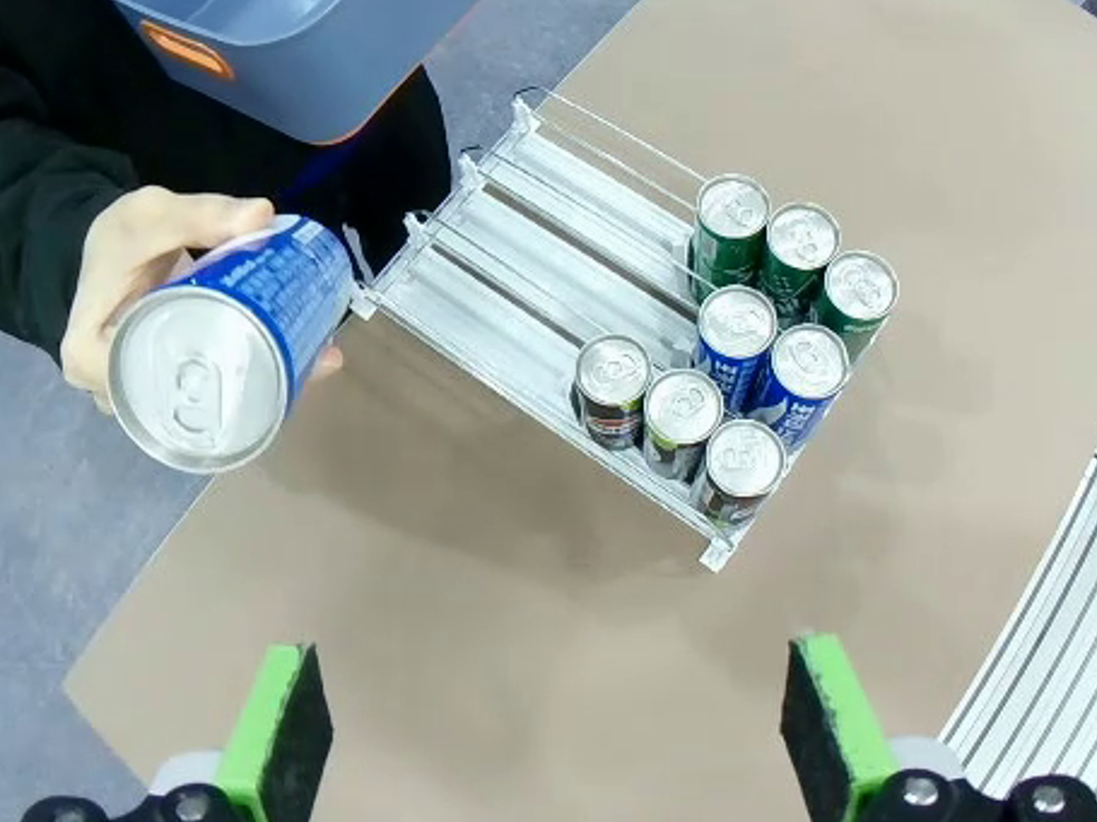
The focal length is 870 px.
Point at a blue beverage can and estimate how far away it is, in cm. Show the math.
Position in the image: (804, 374)
Edges: (770, 362), (830, 402)
Apparent size = sqrt((830 - 770)^2 + (402 - 362)^2) = 72 px
True size ≈ 4.7 cm
Depth = focal length * true size / apparent size = 870 * 4.7 / 72 = 56.8 cm
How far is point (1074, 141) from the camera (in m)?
0.743
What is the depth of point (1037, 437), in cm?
65.5
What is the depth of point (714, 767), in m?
0.597
